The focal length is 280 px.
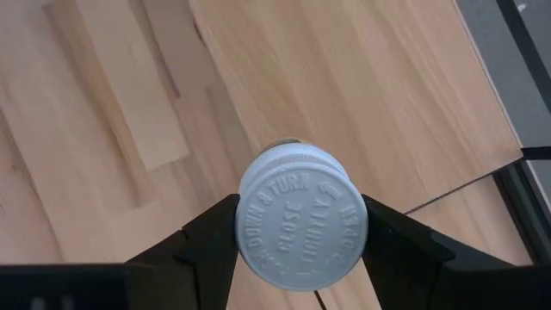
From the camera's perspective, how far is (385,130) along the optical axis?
0.695 ft

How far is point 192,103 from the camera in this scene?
9.90 inches

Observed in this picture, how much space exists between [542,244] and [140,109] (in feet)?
1.257

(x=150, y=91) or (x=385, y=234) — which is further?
(x=150, y=91)

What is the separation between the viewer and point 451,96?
0.215 m

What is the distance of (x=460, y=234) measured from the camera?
258mm

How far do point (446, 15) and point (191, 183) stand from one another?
251mm

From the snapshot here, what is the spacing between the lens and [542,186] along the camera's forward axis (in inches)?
9.69

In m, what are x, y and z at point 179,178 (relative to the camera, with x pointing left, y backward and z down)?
(0.083, -0.247, 0.019)

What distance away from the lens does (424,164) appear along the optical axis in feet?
0.697

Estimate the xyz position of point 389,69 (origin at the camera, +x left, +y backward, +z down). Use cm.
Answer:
(-9.0, -21.4, -6.7)

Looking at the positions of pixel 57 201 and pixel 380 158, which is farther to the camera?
pixel 57 201

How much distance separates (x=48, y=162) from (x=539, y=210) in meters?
0.437

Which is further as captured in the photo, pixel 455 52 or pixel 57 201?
pixel 57 201

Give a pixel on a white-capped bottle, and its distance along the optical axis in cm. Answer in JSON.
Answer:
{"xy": [300, 214], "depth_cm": 8.8}

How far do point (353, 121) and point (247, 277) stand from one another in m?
0.161

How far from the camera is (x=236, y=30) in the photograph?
0.211 m

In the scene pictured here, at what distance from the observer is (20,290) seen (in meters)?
0.036
